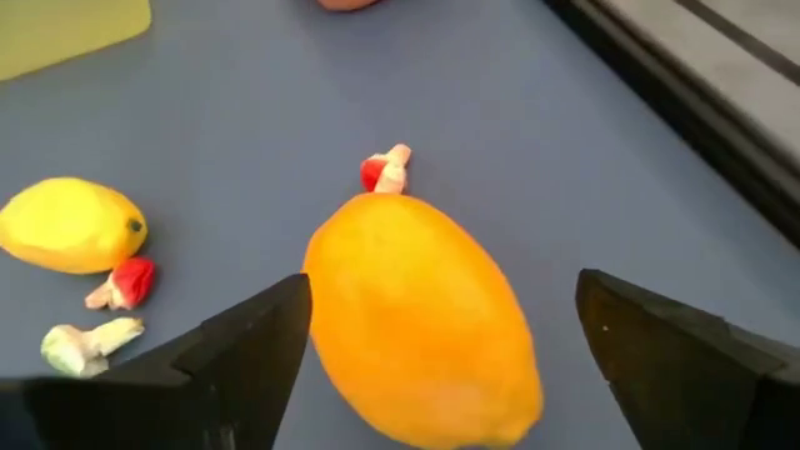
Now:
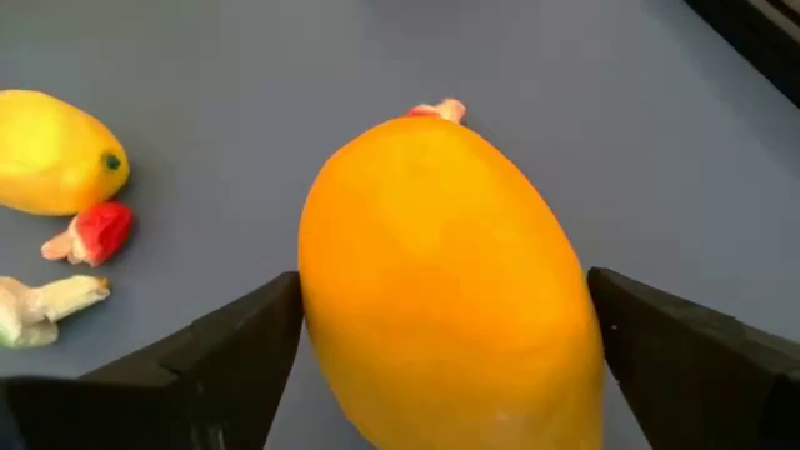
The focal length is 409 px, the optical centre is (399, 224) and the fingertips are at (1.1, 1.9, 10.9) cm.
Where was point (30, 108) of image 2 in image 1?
[69, 193]
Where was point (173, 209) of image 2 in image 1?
[186, 256]
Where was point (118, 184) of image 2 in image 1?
[140, 241]
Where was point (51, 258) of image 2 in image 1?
[94, 307]
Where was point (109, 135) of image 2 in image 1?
[130, 204]
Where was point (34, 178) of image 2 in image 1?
[76, 247]
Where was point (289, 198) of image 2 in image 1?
[284, 245]
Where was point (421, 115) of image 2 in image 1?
[377, 182]
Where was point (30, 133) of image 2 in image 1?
[72, 212]
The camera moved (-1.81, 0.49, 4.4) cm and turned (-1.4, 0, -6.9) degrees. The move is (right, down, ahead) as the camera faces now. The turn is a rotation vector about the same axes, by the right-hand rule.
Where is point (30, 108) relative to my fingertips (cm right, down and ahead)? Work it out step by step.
Match in image 1: (69, 193)
Lens distortion: small
With the camera's turn undone = (69, 193) rotated by (1.4, 0, 6.9) degrees = (75, 143)
Disparity in x = 75 - 30 = 45 px
Pixels from centre = 75 - 399 = -324 px
Depth = (focal length · move right - pixels from centre · move ahead) / disparity = (409 · (-1.81) - (-324) · 4.4) / 45 = (-740.29 - (-1425.6)) / 45 = 685.31 / 45 = 15.2 cm
Right of the camera ≈ -13.9 cm
Down from the camera ≈ -4.4 cm
From the fingertips = (right, down, depth) - fingertips = (-13.9, -4.4, 15.2) - (1.1, 1.9, 10.9) = (-15.0, -6.3, 4.3) cm
Between the fingers? no
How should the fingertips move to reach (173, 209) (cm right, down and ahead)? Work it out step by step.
Match in image 1: (186, 256)
Lens distortion: small
With the camera's turn undone = (186, 256) rotated by (1.4, 0, 6.9) degrees = (184, 220)
Disparity in x = 184 - 173 = 11 px
Pixels from centre = 184 - 399 = -215 px
Depth = (focal length · move right - pixels from centre · move ahead) / disparity = (409 · (-1.81) - (-215) · 4.4) / 11 = (-740.29 - (-946)) / 11 = 205.71 / 11 = 18.7 cm
Right of the camera = (x - centre x) · depth / focal length = (173 - 399) · 18.7 / 409 = -10.3 cm
Down from the camera = (y - centre y) · depth / focal length = (209 - 224) · 18.7 / 409 = -0.7 cm
From the fingertips = (right, down, depth) - fingertips = (-10.3, -0.7, 18.7) - (1.1, 1.9, 10.9) = (-11.4, -2.6, 7.8) cm
Between the fingers? no
